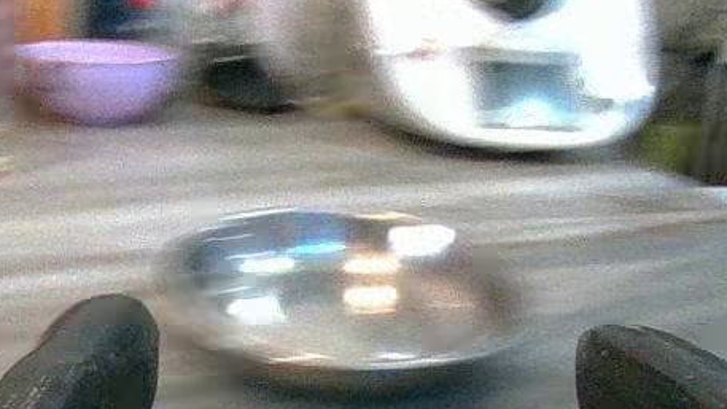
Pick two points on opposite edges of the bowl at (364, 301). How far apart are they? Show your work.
Actual span ≈ 14.4 cm
Edges: (162, 294), (519, 307)
Span in pixels = √((519 - 162)² + (307 - 294)²) = 357 px
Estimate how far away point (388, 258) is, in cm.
32.0
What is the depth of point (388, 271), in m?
0.317
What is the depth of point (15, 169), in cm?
46.9
